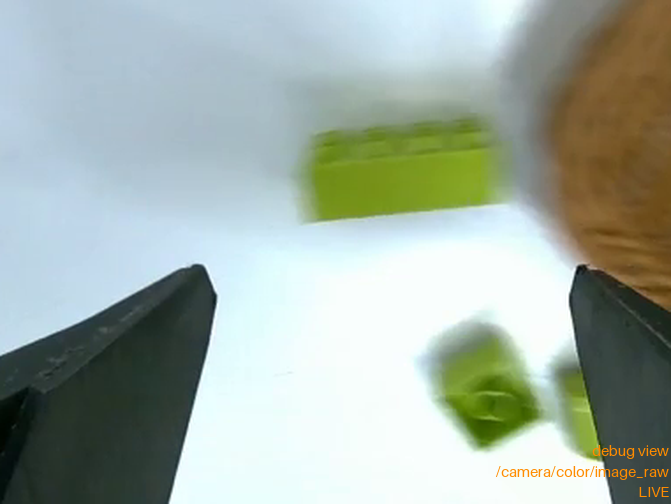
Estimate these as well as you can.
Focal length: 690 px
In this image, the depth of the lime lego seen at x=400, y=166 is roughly 21.3 cm.
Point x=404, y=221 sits 25.1 cm from the camera.
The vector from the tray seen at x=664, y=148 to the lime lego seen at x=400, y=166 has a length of 9.5 cm.
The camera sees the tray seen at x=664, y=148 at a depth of 22.5 cm.
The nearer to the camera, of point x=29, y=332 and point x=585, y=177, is point x=585, y=177.
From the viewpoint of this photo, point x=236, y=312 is 27.2 cm away.
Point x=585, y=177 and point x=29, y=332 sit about 21.8 cm from each other.
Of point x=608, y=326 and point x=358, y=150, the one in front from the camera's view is point x=608, y=326.
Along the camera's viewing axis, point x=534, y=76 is 22.5 cm out.
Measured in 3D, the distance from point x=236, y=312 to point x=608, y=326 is 17.4 cm.
